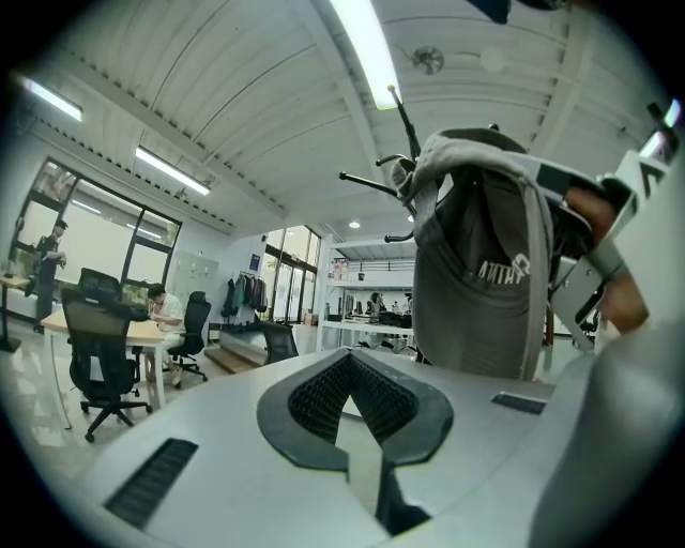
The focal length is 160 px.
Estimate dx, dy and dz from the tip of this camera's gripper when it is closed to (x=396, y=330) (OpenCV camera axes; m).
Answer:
(0.427, 0.429, 1.191)

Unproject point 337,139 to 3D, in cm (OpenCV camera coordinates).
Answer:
(-8.1, -139.7, 139.5)

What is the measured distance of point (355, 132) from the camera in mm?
1298

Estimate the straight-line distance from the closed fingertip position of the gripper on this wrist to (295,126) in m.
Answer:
1.960

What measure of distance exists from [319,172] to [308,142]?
45.9cm

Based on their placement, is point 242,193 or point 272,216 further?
point 272,216

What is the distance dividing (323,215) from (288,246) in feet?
8.095

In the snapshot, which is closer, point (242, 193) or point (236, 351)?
point (242, 193)

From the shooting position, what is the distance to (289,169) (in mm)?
1828

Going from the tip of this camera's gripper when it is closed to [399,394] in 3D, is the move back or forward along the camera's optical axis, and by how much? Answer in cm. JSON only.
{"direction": "back", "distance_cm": 4.6}

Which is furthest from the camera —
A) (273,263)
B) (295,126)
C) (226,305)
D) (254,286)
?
(273,263)

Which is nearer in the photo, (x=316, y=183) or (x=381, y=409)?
(x=381, y=409)

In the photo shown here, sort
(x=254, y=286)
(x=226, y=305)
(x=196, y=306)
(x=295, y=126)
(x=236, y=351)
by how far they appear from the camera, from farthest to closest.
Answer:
1. (x=254, y=286)
2. (x=226, y=305)
3. (x=236, y=351)
4. (x=196, y=306)
5. (x=295, y=126)

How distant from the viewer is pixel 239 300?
11.248 ft

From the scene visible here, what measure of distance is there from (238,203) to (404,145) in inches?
108.98

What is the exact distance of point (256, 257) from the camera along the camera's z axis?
3968mm

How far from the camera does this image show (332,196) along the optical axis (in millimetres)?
2357

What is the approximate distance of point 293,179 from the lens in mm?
2005

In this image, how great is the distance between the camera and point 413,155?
0.334 m

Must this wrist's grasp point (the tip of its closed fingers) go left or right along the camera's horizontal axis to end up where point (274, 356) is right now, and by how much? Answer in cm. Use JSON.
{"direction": "left", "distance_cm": 75.2}

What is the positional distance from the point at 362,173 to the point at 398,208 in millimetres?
710

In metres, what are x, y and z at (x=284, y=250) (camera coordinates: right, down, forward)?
(-1.785, -0.665, 4.511)

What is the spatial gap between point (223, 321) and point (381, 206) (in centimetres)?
413.3

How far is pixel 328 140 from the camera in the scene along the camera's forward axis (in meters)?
1.412

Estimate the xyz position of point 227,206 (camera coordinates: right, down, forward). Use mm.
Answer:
(-2218, -1276, 2513)

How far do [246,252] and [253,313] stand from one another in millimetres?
1592

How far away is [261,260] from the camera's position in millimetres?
4081
